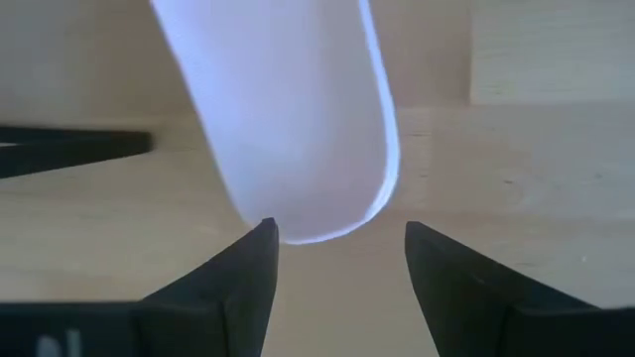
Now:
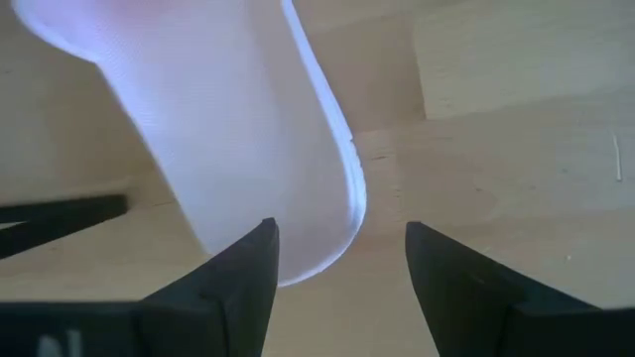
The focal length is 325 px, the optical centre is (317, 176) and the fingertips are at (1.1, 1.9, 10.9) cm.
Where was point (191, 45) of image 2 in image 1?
out of view
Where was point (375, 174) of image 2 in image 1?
[409, 150]
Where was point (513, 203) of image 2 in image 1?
[538, 200]
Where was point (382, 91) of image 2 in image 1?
[432, 70]
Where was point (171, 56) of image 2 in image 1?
out of view
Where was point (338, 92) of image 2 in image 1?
[388, 64]
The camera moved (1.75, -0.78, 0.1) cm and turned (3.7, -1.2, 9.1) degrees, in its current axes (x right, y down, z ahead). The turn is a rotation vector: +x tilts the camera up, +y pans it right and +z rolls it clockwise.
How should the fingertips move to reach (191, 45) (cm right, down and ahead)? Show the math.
In image 1: out of view, so can't triangulate
Estimated depth ≈ 15.6 cm
Right of the camera = (x - centre x) × depth / focal length = (191 - 317) × 15.6 / 325 = -6.0 cm
Down from the camera = (y - centre y) × depth / focal length = (45 - 176) × 15.6 / 325 = -6.3 cm
Offset = (right, down, depth) - fingertips = (-6.0, -6.3, 15.6) - (1.1, 1.9, 10.9) = (-7.1, -8.2, 4.7) cm
Would closing now pinch that exact spot? no
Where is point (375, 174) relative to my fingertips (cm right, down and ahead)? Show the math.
In image 1: (409, 150)
Lens distortion: small
With the camera's turn undone = (409, 150) rotated by (-3.7, 1.2, -9.1) degrees = (412, 156)
Shift in x = 412 - 375 = 37 px
Pixels from centre = 412 - 317 = 95 px
Depth = (focal length × move right - pixels from centre × move ahead) / shift = (325 × 1.75 - 95 × 0.1) / 37 = (568.75 - 9.5) / 37 = 559.25 / 37 = 15.1 cm
Right of the camera = (x - centre x) × depth / focal length = (375 - 317) × 15.1 / 325 = 2.7 cm
Down from the camera = (y - centre y) × depth / focal length = (174 - 176) × 15.1 / 325 = -0.1 cm
Offset = (right, down, depth) - fingertips = (2.7, -0.1, 15.1) - (1.1, 1.9, 10.9) = (1.6, -2.0, 4.2) cm
Would closing now pinch that exact spot? no
